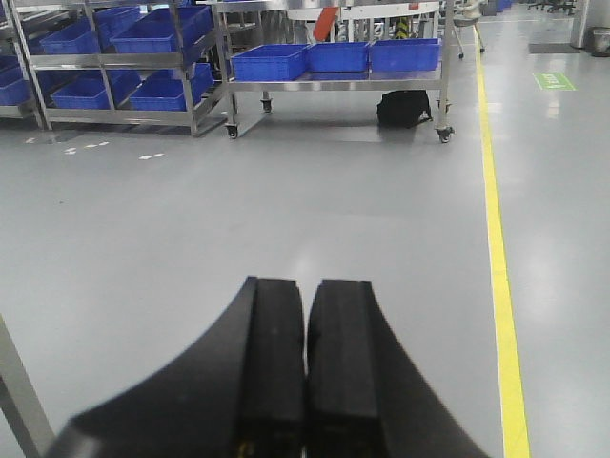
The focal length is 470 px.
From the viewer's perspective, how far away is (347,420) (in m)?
0.070

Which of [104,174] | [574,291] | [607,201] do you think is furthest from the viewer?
[104,174]

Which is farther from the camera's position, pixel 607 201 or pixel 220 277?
pixel 607 201

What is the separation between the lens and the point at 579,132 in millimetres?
2856

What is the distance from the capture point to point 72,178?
8.824 ft

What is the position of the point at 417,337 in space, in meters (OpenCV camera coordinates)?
(0.367, 0.380, 1.392)

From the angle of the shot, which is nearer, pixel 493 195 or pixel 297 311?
pixel 297 311

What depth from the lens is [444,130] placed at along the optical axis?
110.89 inches

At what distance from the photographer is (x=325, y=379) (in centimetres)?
7.8

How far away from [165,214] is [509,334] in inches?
60.09

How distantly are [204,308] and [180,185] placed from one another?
3.581ft

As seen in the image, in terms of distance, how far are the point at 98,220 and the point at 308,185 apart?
101.9 centimetres

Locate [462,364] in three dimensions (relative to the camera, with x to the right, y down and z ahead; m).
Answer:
(0.460, 0.426, 1.286)

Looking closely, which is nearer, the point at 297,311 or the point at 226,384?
the point at 226,384

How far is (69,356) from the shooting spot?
1410 mm

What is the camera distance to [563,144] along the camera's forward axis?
269.4 centimetres

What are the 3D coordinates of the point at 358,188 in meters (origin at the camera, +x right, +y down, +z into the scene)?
(0.326, -0.099, 2.341)

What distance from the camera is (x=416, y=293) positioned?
5.170ft

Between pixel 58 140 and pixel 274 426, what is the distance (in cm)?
369.1

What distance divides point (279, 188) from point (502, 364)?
138.6 centimetres

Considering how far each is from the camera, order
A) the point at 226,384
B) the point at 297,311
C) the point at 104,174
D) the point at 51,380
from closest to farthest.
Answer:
the point at 226,384, the point at 297,311, the point at 51,380, the point at 104,174

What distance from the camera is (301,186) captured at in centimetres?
240.7

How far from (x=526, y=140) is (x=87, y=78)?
10.248 feet
